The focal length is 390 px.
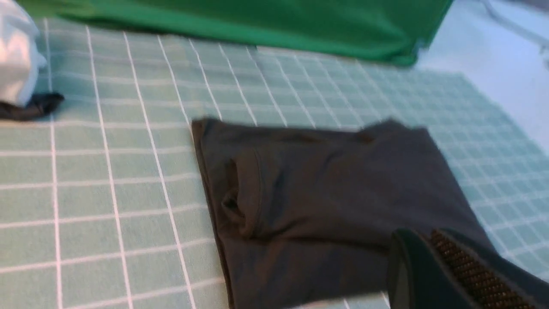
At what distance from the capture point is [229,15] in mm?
597

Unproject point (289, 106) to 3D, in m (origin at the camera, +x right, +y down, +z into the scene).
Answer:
(0.019, -0.077, 0.570)

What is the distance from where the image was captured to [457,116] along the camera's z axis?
75.9cm

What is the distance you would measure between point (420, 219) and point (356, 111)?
0.767 ft

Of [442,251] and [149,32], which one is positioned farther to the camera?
[149,32]

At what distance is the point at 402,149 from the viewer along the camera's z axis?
530 mm

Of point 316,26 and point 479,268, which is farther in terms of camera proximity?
point 316,26

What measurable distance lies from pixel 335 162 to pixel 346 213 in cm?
8.2

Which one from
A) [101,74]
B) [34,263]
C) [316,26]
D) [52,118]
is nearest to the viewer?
[34,263]

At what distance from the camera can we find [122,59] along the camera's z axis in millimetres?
506

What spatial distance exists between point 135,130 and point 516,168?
0.64 m

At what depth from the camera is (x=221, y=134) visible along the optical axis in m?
0.46

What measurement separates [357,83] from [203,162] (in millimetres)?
387

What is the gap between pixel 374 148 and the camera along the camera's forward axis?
513 millimetres

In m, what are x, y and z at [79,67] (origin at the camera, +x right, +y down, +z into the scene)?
(-0.236, -0.111, 0.468)

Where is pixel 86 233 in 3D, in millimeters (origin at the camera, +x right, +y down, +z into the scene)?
(-159, 63, 327)

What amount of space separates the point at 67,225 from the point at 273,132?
0.27 meters

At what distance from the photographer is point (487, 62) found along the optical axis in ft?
3.34

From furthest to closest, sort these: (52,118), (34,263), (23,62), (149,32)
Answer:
(149,32), (52,118), (23,62), (34,263)

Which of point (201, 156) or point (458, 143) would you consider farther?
point (458, 143)

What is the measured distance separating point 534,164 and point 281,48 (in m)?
0.52

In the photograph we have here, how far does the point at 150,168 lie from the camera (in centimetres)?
40.0

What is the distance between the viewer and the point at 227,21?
60.4 centimetres
